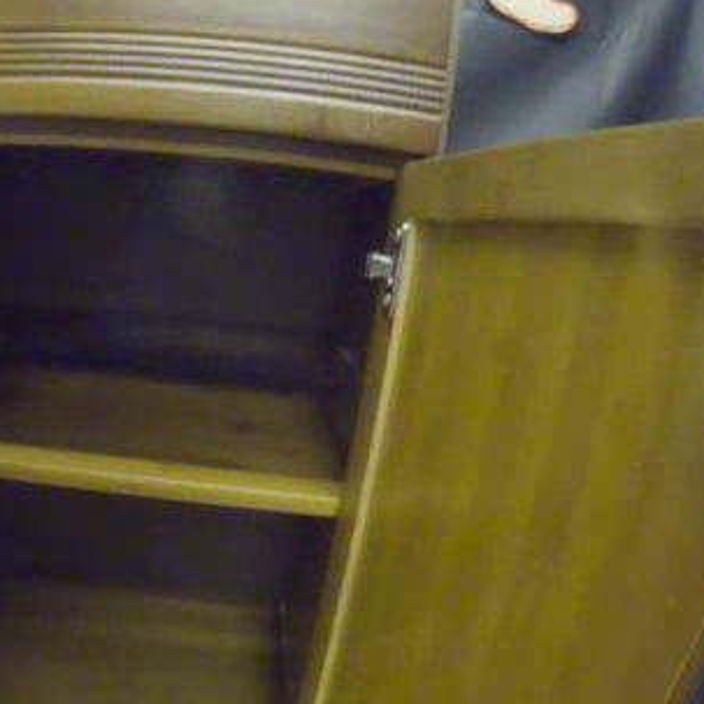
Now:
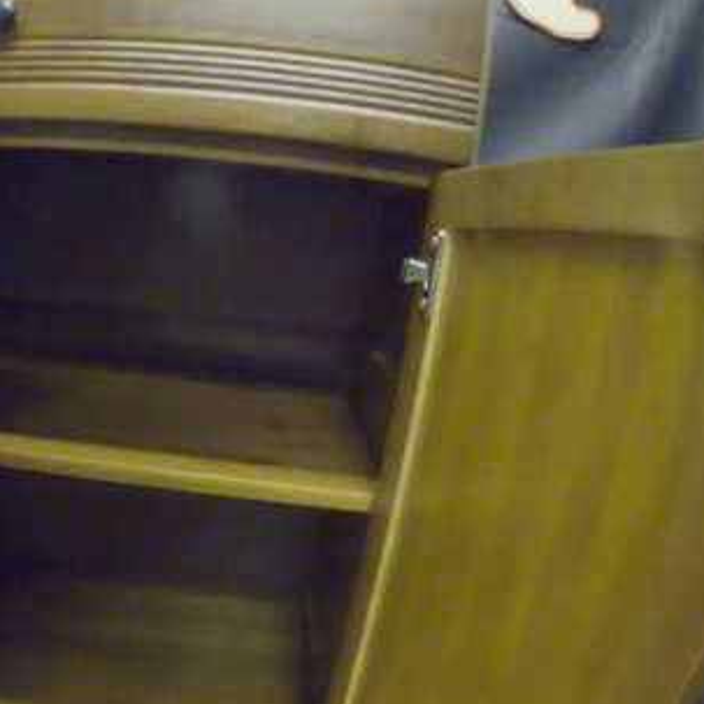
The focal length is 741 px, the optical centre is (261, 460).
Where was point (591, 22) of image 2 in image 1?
[567, 15]
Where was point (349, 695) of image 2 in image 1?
[319, 703]
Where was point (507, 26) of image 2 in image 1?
[480, 18]
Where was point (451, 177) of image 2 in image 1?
[416, 168]
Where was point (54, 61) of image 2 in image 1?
[8, 54]
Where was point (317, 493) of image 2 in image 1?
[283, 498]
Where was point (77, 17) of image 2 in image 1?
[33, 9]
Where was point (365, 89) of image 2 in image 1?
[328, 78]
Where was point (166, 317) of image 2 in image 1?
[133, 317]
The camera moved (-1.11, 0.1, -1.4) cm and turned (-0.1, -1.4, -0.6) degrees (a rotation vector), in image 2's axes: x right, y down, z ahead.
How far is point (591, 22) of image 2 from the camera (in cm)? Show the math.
Match in image 1: (567, 15)
Lens distortion: too large to triangulate
Depth by eye: about 82.3 cm
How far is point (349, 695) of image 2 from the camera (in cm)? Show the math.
Match in image 1: (319, 703)
Lens distortion: too large to triangulate
Depth by eye: about 50.4 cm
